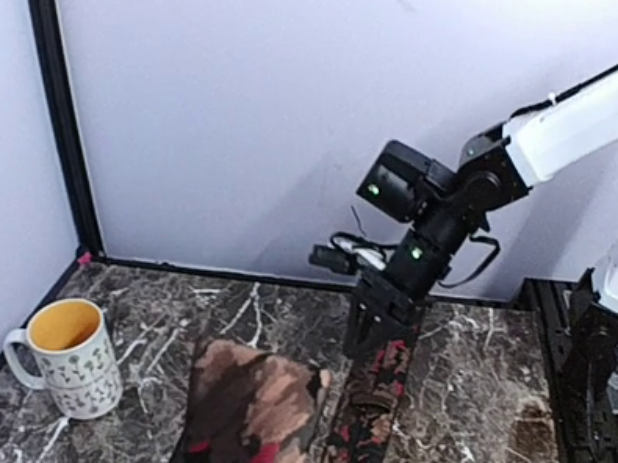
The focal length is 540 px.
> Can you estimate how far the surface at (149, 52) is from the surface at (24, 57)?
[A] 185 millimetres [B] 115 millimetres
A
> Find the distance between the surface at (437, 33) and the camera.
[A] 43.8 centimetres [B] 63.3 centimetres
B
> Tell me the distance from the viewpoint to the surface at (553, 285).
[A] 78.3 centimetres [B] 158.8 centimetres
A
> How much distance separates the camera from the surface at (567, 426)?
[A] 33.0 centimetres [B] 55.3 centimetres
B
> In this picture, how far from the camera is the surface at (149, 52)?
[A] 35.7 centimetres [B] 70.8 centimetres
B
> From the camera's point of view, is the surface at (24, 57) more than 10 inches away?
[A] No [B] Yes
B
